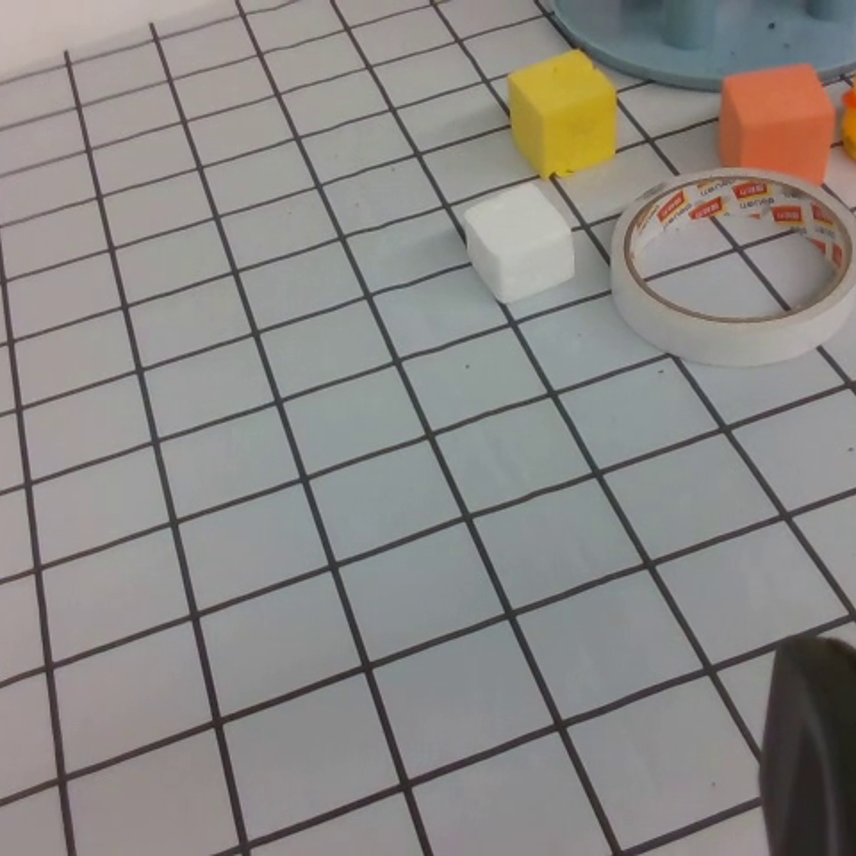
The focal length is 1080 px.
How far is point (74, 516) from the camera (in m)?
0.39
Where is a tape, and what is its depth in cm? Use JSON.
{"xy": [710, 339], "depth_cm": 39.0}
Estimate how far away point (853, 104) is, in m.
0.45
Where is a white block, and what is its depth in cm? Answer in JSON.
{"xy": [519, 241], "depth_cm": 41.3}
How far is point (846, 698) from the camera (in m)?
0.10
